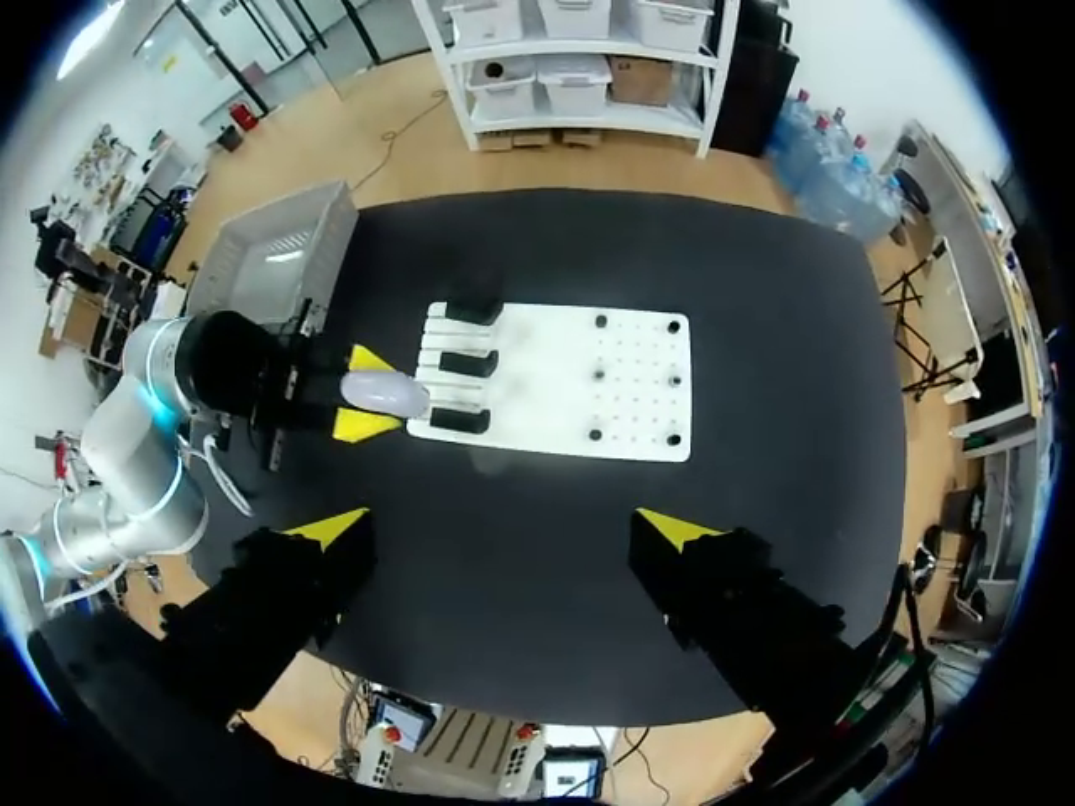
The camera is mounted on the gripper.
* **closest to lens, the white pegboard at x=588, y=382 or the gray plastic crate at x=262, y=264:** The white pegboard
